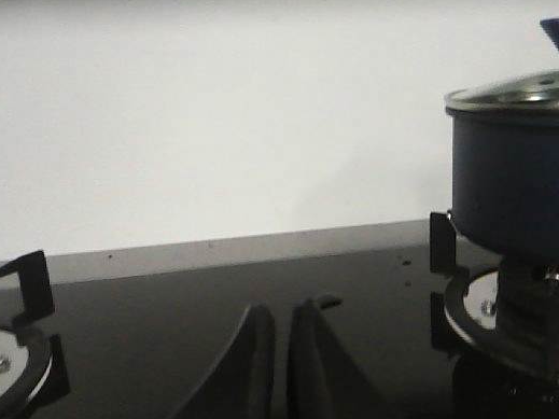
> the camera and the point at 128,96 less than 90 centimeters apart? (Y/N)
Y.
> Determine whether the point at 486,408 is located at a distance greater than 40 centimeters from the camera. (Y/N)
N.
> I want to know how far the point at 439,11 is from the camera. (in cm)
55.6
> Given 79 centimeters, is the point at 199,82 nearer the camera than that? (Y/N)
Y.
> What is the true 3D distance from the point at 128,96 to the point at 228,59? (in cm)
10.8
> i need the depth for the point at 249,185
(in cm)
58.1
